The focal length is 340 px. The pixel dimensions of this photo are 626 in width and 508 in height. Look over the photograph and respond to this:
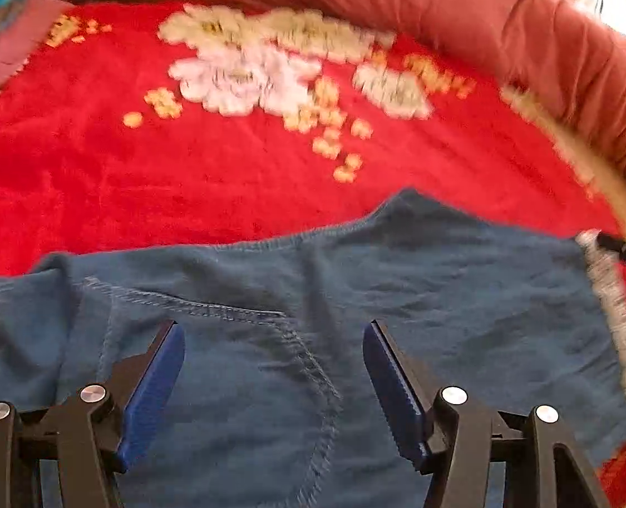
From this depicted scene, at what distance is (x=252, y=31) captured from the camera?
1.279ft

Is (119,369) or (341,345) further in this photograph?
(341,345)

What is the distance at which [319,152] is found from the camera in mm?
270

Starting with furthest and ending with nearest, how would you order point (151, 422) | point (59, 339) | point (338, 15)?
point (338, 15)
point (59, 339)
point (151, 422)

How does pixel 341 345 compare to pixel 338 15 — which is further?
pixel 338 15

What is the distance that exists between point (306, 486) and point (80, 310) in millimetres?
121

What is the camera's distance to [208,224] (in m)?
0.20

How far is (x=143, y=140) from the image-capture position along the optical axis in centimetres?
23.6

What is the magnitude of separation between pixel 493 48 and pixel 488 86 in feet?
0.31

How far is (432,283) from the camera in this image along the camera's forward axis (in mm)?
207

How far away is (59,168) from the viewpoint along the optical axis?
202 millimetres

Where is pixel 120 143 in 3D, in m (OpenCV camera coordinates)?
(-0.150, -0.087, 0.229)

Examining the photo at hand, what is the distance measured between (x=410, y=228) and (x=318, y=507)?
175 mm

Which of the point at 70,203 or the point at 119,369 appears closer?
the point at 119,369

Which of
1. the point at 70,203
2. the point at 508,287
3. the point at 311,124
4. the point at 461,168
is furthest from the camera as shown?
the point at 461,168

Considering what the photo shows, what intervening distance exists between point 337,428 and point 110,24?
556 mm

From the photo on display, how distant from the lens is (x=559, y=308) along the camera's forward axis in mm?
227

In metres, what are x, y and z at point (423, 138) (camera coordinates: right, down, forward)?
(0.121, -0.121, 0.339)

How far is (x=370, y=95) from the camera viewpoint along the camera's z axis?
35.3cm

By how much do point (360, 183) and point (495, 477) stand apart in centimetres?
22.3

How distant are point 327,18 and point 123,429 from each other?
1.948 ft

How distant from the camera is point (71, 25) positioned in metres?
0.33

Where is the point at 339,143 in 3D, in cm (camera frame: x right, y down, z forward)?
(2.4, -9.4, 28.4)
